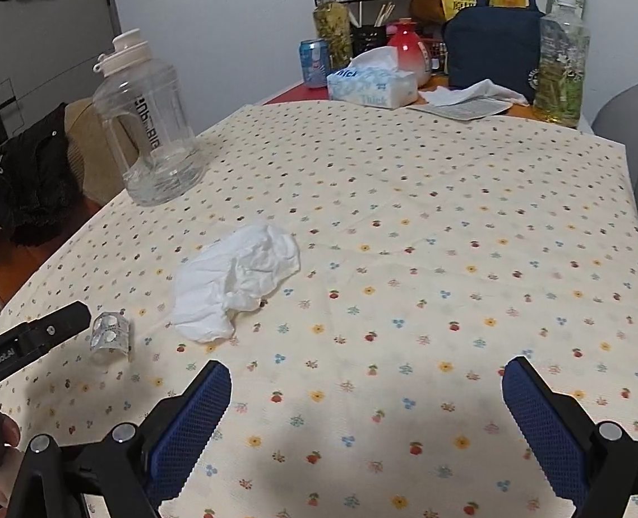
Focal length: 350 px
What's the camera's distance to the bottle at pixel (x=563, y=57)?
I'd estimate 0.363 meters.
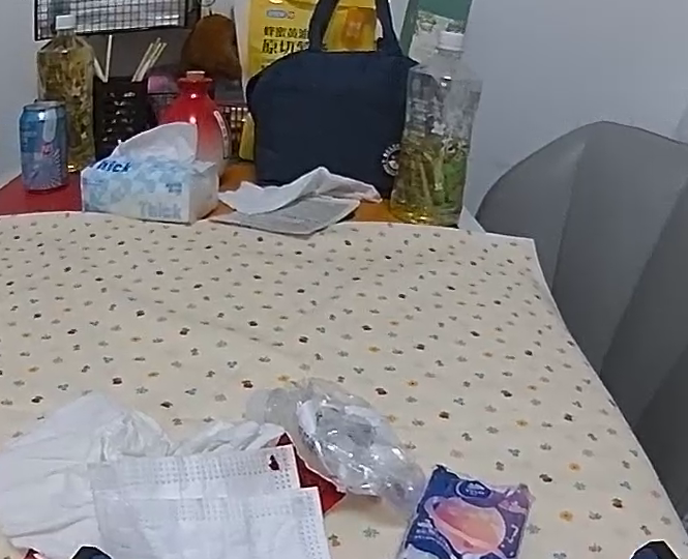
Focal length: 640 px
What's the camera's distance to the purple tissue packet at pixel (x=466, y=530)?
I'd estimate 0.290 meters.
